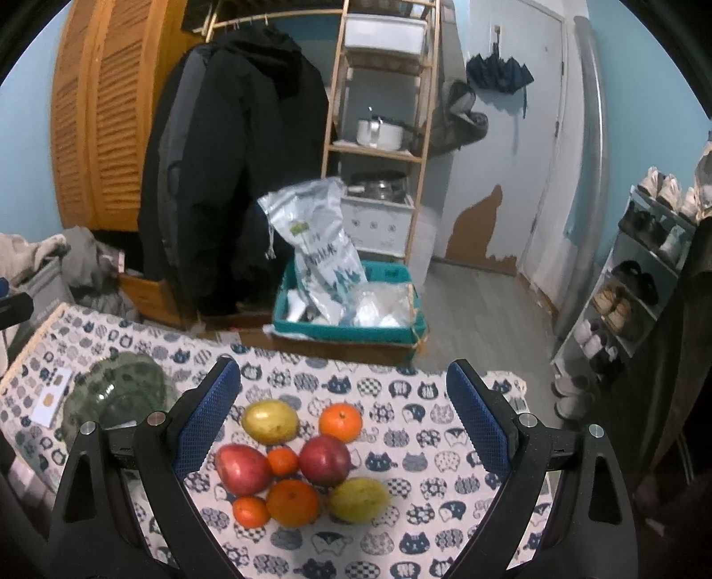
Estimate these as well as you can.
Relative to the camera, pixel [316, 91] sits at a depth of 768 mm.
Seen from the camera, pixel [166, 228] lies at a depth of 622 mm.
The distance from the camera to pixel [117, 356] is 407 mm.
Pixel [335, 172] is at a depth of 888 mm.
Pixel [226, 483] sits 242 mm from the camera.
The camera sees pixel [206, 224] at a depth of 596 mm.
